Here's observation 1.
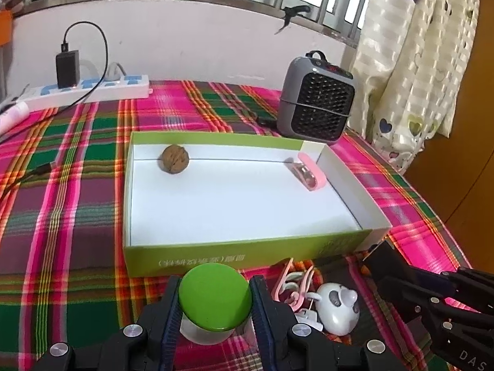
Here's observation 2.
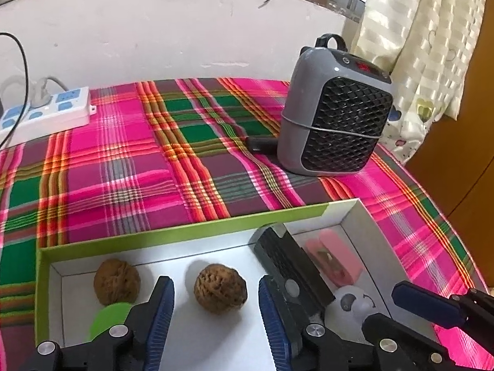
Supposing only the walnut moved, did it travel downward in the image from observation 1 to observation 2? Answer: yes
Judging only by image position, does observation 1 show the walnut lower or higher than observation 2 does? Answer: higher
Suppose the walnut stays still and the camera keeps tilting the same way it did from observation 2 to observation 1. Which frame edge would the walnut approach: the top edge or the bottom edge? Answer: the top edge
